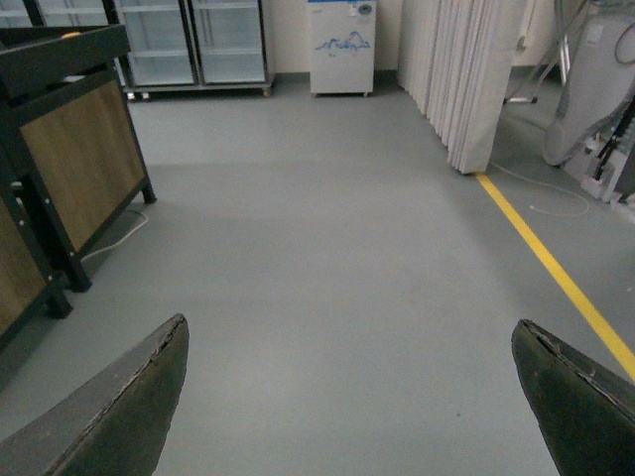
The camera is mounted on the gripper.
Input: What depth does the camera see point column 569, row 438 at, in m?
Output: approx. 0.080 m
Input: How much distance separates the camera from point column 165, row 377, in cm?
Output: approx. 8.5 cm
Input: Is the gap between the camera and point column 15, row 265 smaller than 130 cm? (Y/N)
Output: Y
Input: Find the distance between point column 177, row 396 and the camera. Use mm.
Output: approx. 92 mm
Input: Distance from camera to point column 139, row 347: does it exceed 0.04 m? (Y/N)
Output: Y
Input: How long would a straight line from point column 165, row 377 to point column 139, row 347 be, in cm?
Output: approx. 0.9 cm
